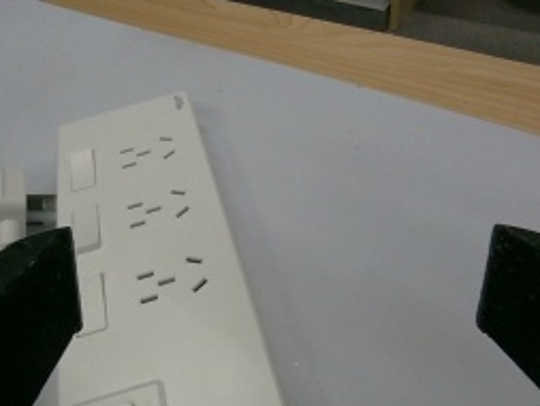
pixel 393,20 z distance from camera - 55 in
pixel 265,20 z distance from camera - 17 in
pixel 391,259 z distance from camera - 9 in
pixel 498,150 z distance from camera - 11 in
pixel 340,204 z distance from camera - 10 in
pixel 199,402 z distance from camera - 7 in
